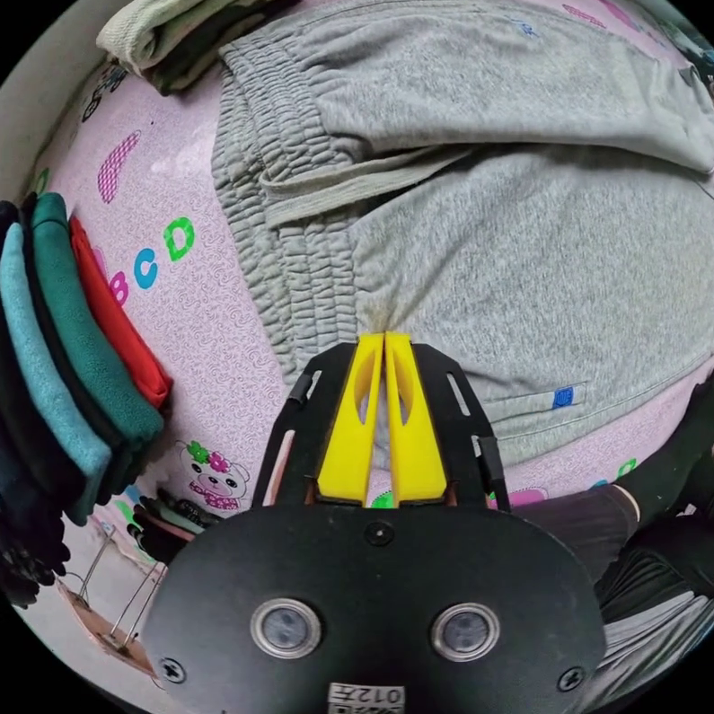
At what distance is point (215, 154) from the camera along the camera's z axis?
167mm

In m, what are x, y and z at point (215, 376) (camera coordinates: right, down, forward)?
(-0.147, 0.022, 0.241)

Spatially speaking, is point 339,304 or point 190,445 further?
point 190,445

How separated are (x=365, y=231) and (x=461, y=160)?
3.86 inches

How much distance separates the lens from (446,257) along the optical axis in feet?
0.563

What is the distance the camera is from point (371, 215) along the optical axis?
0.556ft

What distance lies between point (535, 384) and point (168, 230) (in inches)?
15.49

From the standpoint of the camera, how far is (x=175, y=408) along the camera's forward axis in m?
0.264

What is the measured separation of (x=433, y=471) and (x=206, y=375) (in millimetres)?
253

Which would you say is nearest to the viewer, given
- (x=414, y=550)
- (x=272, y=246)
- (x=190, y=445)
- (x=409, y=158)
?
(x=414, y=550)

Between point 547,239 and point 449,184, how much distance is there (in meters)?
0.092

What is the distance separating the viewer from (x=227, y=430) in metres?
0.258

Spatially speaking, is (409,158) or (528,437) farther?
(528,437)

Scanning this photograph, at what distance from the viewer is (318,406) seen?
88mm

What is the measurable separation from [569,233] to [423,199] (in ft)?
0.432

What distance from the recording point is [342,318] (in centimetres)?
20.6

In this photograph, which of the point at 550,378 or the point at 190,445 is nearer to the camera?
the point at 550,378

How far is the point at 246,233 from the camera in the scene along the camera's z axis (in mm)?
198

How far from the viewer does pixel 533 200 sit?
5.81 inches

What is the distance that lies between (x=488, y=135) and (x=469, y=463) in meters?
0.207

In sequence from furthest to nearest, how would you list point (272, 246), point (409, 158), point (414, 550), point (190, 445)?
point (190, 445), point (272, 246), point (409, 158), point (414, 550)

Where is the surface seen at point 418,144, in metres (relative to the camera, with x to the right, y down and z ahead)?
(0.043, -0.155, 0.141)

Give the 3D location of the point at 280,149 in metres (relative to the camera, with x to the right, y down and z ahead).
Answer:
(-0.064, -0.163, 0.156)
